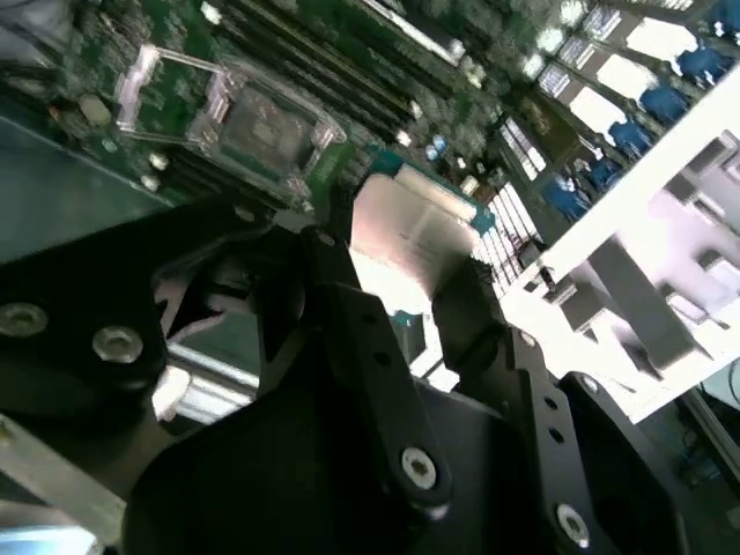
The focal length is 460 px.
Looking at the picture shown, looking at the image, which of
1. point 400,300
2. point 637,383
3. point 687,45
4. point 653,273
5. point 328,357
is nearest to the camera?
point 328,357

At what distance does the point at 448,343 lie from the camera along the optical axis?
141 mm

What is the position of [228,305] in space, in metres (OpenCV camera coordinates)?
(-0.031, 0.007, 0.102)

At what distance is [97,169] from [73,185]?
3.2cm

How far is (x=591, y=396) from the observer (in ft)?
0.344

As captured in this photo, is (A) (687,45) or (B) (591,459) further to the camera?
(A) (687,45)

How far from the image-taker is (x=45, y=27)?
319 millimetres

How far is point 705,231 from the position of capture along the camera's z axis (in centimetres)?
40.3

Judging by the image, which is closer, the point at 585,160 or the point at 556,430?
the point at 556,430

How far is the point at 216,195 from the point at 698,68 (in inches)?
8.63

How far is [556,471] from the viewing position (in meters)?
0.074

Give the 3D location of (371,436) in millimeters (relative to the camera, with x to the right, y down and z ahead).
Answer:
(1, 22, 63)

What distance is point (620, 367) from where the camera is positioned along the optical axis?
20.13 inches

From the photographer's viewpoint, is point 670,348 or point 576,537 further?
point 670,348

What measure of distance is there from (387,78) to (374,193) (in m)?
0.213

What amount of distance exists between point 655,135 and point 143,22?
31.6cm

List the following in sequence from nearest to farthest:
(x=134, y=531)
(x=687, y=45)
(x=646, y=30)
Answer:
(x=134, y=531) → (x=687, y=45) → (x=646, y=30)

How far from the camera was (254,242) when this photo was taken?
4.06 inches

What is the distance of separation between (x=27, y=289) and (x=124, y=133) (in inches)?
13.09

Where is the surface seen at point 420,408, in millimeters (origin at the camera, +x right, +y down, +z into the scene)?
(8, 21, 72)

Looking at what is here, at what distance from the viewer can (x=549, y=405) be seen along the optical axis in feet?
0.306

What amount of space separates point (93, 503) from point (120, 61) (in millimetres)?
344

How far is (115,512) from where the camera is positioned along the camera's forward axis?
5.7cm
